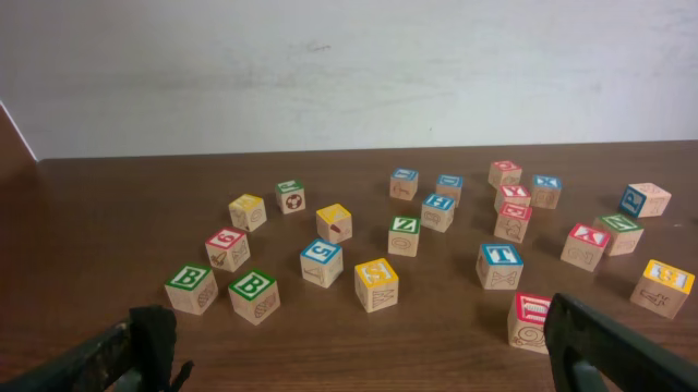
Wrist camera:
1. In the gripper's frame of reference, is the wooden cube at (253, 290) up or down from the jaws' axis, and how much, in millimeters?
Down by 128 mm
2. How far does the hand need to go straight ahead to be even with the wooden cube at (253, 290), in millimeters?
About 160 mm
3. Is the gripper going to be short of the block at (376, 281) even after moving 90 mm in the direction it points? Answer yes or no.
Yes
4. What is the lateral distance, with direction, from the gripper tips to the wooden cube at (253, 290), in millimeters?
Left by 80 mm
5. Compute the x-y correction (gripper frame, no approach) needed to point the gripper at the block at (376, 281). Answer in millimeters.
Right by 23 mm and down by 125 mm
